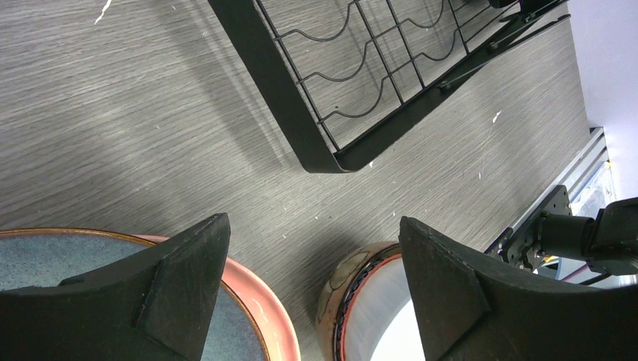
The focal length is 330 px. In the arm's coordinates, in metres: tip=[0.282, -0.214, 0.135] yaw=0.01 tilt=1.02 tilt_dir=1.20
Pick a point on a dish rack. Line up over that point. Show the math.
Dish rack: at (472, 30)
Where the gripper would land: (234, 210)
Offset right in the image ~ 0.268 m
Offset up in the image ~ 0.202 m
Image right, in the arm's axes = (cos(yaw), sin(yaw)) = (cos(0.01), sin(0.01)) = (1.000, 0.010)
Image up, in the arm's axes = (-sin(yaw), cos(yaw)) = (-0.010, 1.000)
Move = offset right * image right + offset up * image up = 0.268 * (1.000, 0.010) + 0.202 * (-0.010, 1.000) = (0.266, 0.205) m
New position = tip + move = (0.282, -0.214) + (0.266, 0.205) = (0.548, -0.009) m
Length of the move = sqrt(0.266**2 + 0.205**2) = 0.336 m
Lined up before moving (within 0.02 m)? 0.336 >= 0.02, so no
